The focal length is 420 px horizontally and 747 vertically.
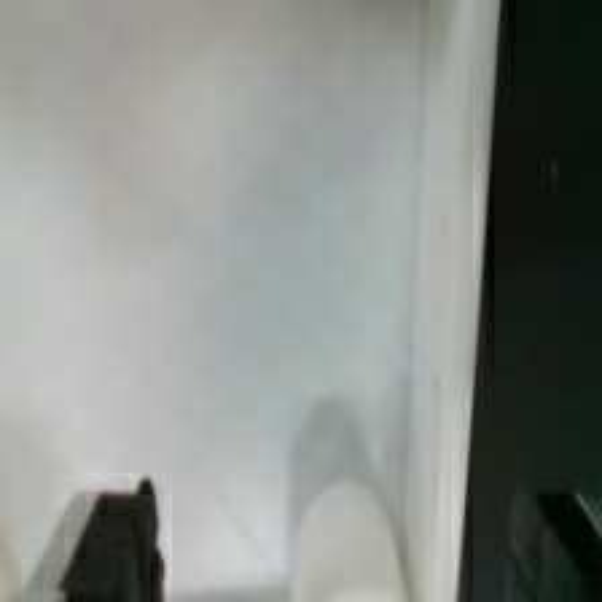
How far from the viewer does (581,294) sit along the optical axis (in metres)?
0.146

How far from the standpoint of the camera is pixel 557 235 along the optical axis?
0.464 ft

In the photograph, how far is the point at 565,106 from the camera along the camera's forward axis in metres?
0.133

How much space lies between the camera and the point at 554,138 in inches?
5.32

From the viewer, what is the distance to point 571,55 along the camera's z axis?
131 mm

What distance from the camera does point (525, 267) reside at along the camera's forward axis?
0.143 metres

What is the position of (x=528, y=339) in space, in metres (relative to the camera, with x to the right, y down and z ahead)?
(0.077, 0.009, 0.148)

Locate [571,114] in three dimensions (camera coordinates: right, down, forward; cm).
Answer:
(8.4, -3.2, 13.4)

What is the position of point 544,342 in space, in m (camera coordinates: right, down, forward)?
(0.083, 0.009, 0.148)

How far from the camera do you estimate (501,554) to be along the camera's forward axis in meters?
0.164

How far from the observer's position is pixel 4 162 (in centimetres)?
12.5

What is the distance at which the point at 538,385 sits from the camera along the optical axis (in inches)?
5.96

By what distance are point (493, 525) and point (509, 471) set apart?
1.4 cm
